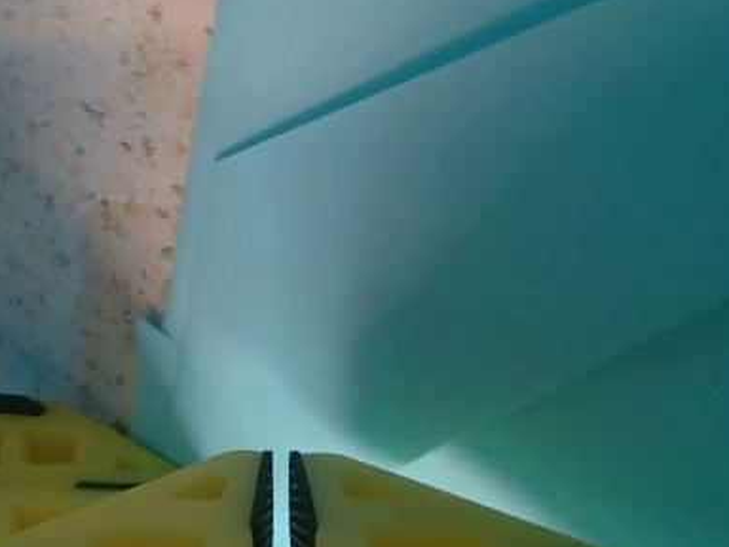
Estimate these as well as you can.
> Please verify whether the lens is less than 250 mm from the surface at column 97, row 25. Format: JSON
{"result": true}
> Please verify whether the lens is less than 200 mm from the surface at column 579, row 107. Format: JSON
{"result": true}
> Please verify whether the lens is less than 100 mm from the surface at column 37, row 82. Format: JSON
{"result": false}
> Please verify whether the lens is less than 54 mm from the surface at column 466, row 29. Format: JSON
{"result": false}
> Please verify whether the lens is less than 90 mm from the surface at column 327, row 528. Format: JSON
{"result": true}
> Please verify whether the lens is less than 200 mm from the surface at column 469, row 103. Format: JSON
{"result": true}
